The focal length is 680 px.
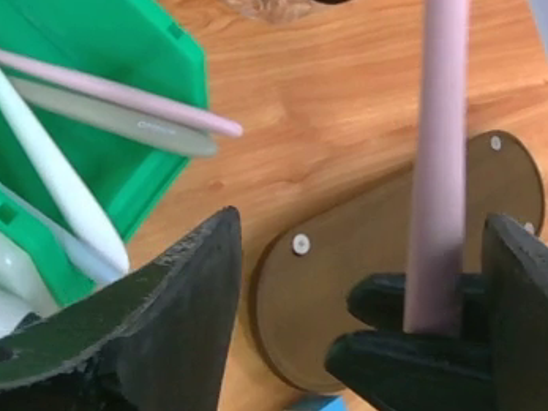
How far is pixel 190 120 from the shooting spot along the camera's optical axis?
0.34 meters

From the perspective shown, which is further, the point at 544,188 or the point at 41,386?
the point at 544,188

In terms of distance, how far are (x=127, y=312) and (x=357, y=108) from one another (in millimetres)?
412

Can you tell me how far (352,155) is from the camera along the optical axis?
1.572ft

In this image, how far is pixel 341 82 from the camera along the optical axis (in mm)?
483

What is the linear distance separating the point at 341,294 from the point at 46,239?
0.20 metres

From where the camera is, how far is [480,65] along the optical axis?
0.58 meters

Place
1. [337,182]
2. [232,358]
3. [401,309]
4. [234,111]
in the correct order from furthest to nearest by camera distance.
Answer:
[337,182] → [234,111] → [232,358] → [401,309]

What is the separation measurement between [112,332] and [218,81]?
0.35m

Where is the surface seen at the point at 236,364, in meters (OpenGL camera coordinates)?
(-0.020, -0.089, -0.401)

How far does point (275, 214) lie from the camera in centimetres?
43.3

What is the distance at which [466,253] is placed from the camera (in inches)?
19.48

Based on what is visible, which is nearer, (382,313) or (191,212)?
(382,313)

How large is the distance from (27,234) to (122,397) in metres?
0.20

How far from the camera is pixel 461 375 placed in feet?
0.45

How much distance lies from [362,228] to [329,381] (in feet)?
0.32

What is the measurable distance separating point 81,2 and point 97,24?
0.041 feet

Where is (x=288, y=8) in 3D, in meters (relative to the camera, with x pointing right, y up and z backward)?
(0.010, 0.135, -0.464)

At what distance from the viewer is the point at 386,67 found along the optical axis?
1.679ft

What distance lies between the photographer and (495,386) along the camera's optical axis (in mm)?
134

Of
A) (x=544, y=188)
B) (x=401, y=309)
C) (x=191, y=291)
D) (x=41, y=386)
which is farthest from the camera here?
(x=544, y=188)

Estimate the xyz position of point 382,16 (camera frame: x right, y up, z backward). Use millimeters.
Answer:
(86, 148, -519)

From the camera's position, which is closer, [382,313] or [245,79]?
[382,313]
